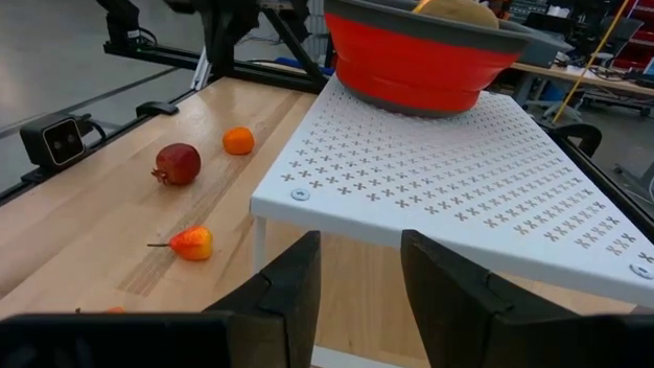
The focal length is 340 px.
which one closer to camera, point (415, 44) or point (254, 91)? Point (415, 44).
What distance separates point (258, 283) from the camera (centimeters)? 7.0 centimeters.
i need the depth for point (643, 146)
Answer in centimeters. 314.8 centimeters.
